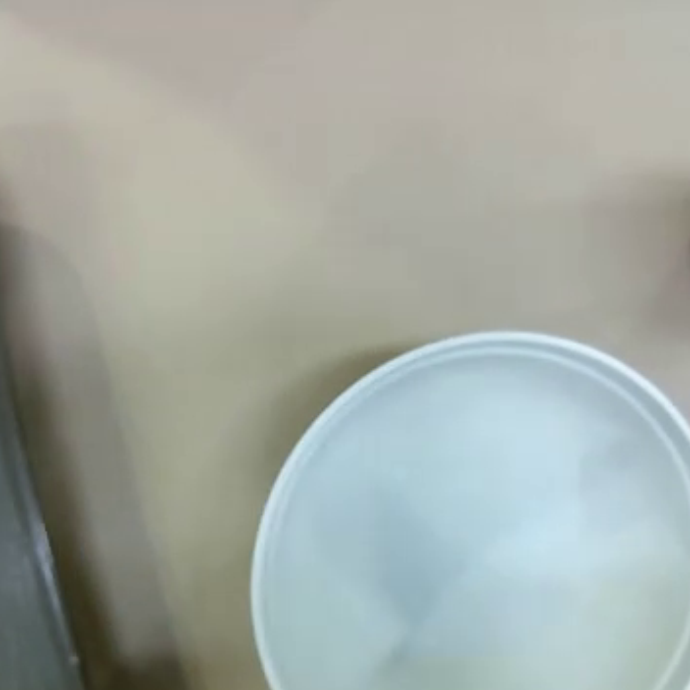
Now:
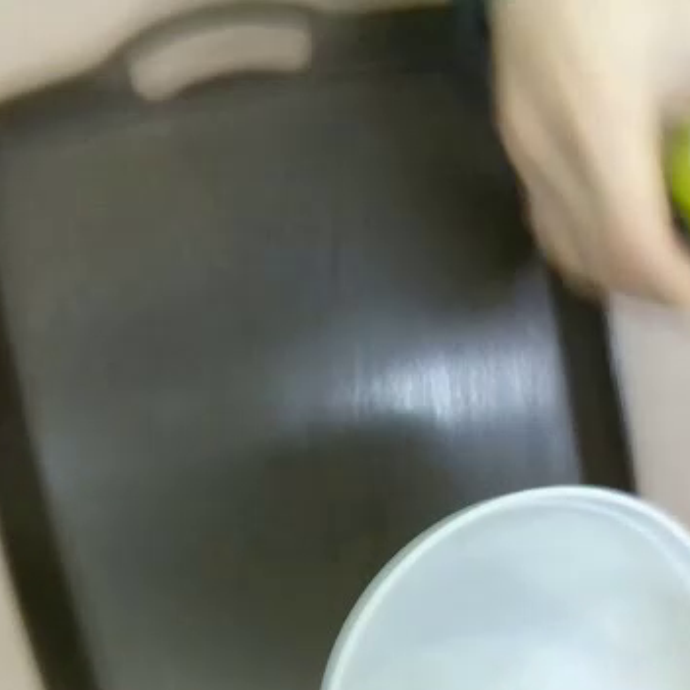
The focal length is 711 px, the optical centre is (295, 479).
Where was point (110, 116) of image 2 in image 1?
out of view
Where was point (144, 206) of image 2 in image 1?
out of view
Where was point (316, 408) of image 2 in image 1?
out of view
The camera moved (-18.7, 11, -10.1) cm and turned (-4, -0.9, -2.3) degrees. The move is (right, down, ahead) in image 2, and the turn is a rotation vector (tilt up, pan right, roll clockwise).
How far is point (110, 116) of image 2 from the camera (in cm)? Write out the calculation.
In image 1: out of view, so can't triangulate
Depth: about 29.5 cm
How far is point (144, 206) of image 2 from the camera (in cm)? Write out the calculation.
In image 1: out of view, so can't triangulate
Depth: about 30.3 cm
